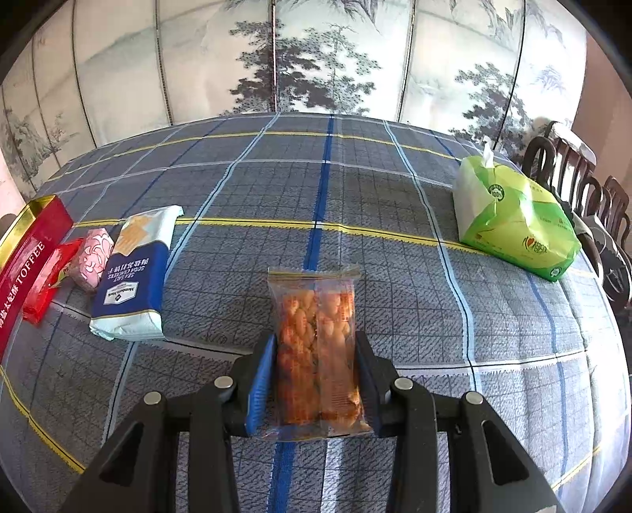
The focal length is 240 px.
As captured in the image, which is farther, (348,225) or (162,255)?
(348,225)

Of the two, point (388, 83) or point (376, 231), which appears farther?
point (388, 83)

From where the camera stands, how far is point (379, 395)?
72mm

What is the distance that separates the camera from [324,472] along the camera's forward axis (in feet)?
0.274

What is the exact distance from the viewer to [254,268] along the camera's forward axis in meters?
0.159

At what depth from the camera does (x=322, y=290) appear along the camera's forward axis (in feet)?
0.416

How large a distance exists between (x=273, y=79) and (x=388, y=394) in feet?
3.152

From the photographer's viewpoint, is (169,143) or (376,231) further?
(169,143)

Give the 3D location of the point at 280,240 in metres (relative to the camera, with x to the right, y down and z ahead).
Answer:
(-0.023, -0.024, 0.176)

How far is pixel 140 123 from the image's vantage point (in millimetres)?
751

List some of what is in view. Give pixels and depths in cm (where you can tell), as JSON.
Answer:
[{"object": "blue cracker pack", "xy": [134, 272], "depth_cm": 13.3}, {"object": "pink sweet", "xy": [93, 259]}, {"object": "red packet", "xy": [49, 276]}, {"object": "green tissue pack", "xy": [514, 225], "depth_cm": 14.3}]

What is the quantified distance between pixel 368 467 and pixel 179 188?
288mm

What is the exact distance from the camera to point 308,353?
10.7 cm

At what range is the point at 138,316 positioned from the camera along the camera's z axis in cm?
11.5

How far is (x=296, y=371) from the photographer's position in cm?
10.4

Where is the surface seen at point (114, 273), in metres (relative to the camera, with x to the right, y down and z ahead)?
(-0.141, 0.000, 0.133)

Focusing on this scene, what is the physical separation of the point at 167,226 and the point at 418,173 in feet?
0.900

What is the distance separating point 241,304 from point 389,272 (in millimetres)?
99
